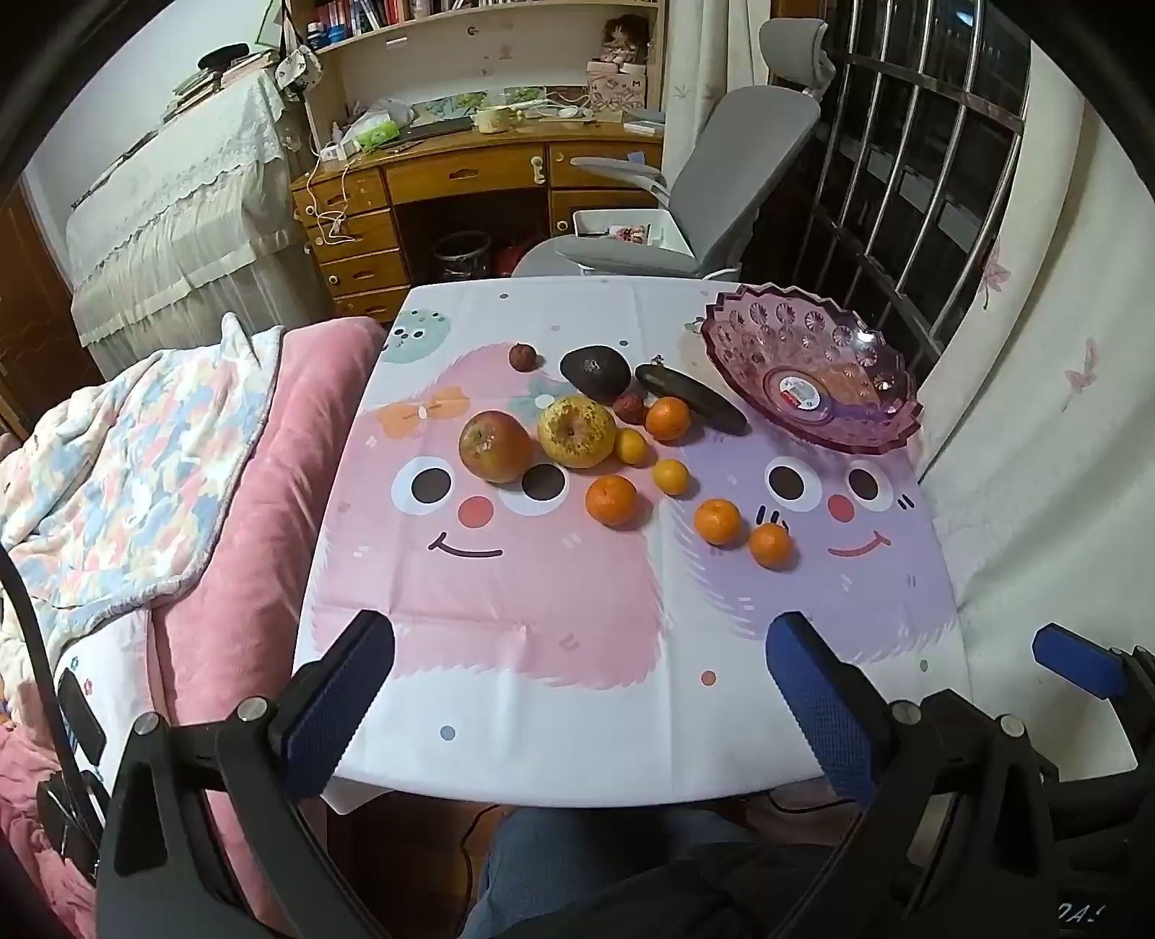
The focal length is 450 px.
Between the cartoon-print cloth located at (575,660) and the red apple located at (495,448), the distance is 19 centimeters.
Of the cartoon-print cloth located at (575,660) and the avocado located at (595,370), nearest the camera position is the cartoon-print cloth.
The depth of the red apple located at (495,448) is 39 centimeters.
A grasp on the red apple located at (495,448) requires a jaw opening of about 7 centimeters.
